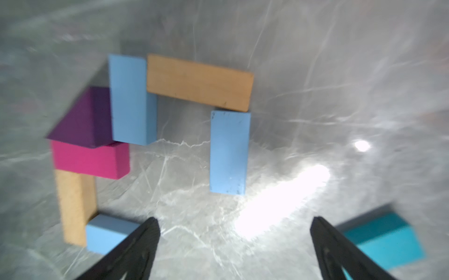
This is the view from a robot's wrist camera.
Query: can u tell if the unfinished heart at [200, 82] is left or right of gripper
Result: left
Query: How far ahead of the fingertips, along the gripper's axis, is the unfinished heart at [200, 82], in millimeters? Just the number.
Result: 52
